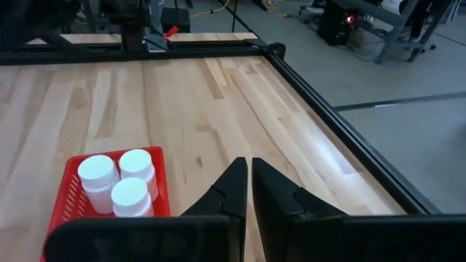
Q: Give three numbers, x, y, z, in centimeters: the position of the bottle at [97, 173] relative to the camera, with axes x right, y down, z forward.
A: (-14.8, 4.9, 26.0)
